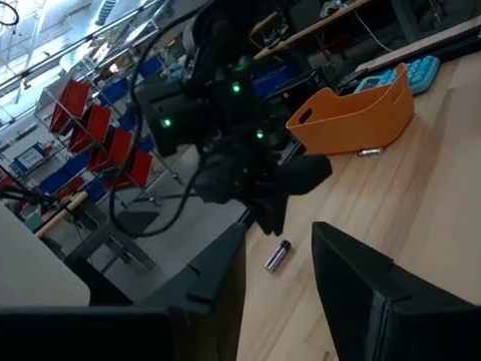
Which way along the image's horizontal axis does the orange bin seen at [356, 121] need to go to meet the silver battery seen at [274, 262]? Reply with left or right.

left

On screen, is the silver battery positioned down or up compared with the orange bin seen at [356, 121]?

down

